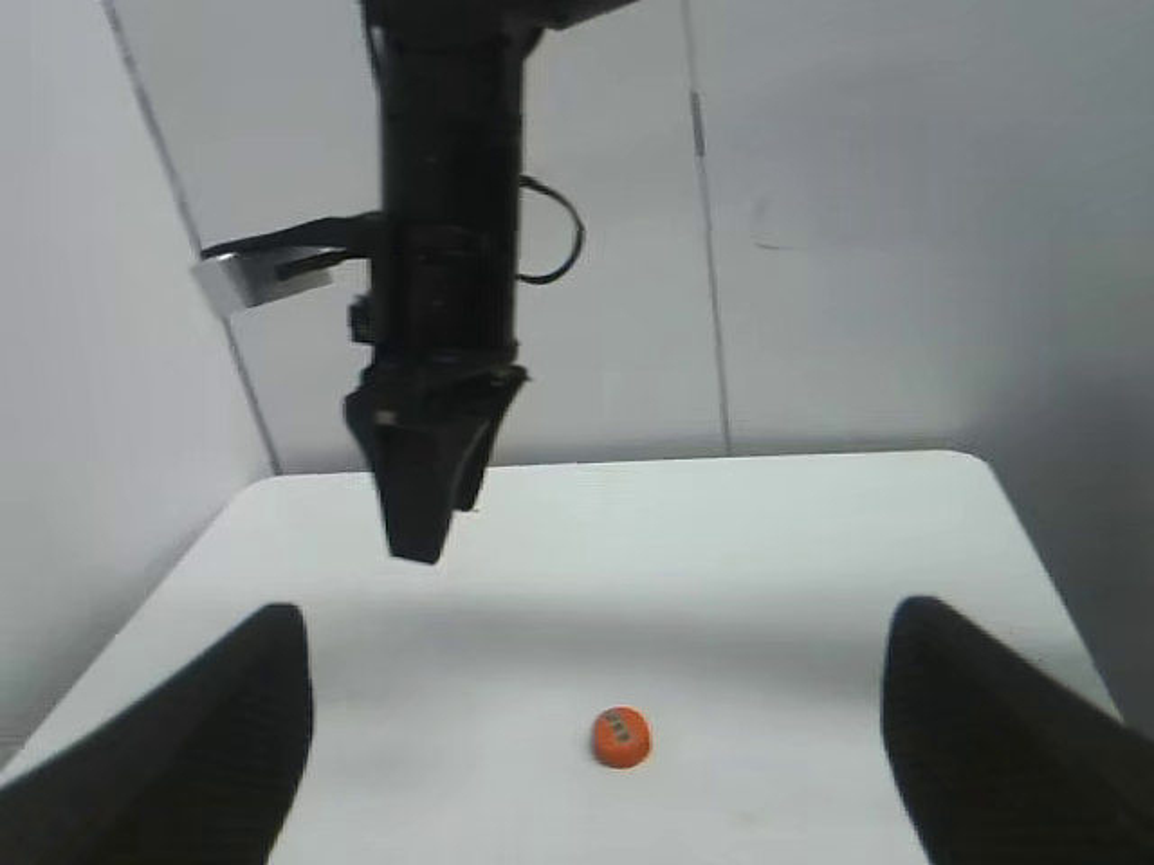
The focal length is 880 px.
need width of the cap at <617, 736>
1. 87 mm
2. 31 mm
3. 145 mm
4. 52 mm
2
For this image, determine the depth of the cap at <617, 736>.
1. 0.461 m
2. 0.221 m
1
